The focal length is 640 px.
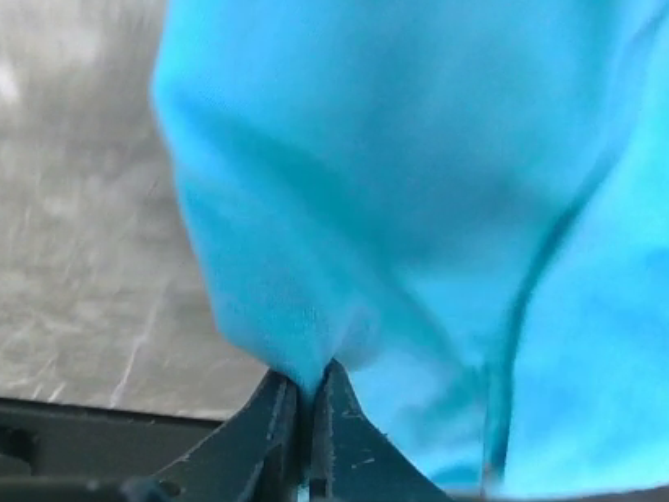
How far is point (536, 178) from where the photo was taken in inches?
6.07

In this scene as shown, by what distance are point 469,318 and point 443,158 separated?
0.052 m

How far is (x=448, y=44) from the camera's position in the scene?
0.131 meters

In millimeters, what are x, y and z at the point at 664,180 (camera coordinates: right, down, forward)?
(82, -17, 157)

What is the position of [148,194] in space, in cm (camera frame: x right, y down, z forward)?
(-4.2, -1.3, 14.7)

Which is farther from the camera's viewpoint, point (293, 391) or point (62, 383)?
point (62, 383)

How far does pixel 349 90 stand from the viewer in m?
0.136

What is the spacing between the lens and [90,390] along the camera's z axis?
0.191 m

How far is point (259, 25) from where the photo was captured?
0.124 m

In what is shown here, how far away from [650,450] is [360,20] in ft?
0.495

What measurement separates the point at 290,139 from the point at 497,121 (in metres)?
0.046

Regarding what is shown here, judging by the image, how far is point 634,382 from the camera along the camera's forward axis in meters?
0.184

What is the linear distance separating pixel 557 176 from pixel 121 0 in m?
0.103

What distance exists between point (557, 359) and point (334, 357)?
73 millimetres

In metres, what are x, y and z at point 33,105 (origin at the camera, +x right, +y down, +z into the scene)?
(-0.060, -0.029, 0.129)

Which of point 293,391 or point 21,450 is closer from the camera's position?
point 293,391

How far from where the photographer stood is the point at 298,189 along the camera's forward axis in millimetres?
147

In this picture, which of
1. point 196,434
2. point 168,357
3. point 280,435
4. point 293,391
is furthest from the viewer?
point 196,434

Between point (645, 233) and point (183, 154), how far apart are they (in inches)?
4.70

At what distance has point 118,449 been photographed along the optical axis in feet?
0.691

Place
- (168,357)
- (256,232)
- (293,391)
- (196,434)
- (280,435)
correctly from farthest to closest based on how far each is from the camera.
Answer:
(196,434), (168,357), (256,232), (293,391), (280,435)

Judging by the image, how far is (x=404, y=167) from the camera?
14.9cm

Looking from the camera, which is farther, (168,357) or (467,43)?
(168,357)
